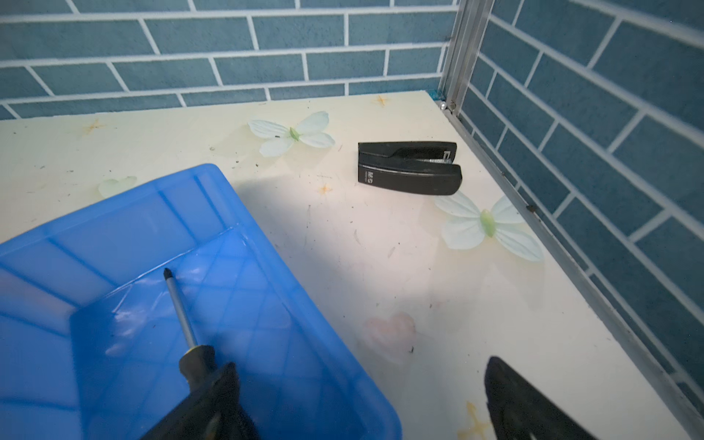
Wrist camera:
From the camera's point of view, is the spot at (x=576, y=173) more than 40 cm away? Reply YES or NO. NO
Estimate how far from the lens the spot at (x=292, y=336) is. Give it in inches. 6.4 in
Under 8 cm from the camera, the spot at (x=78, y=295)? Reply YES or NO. NO
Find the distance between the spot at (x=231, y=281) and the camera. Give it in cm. 18.6 cm
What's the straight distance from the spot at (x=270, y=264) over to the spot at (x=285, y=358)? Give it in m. 0.062 m
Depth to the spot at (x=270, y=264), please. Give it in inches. 5.3 in
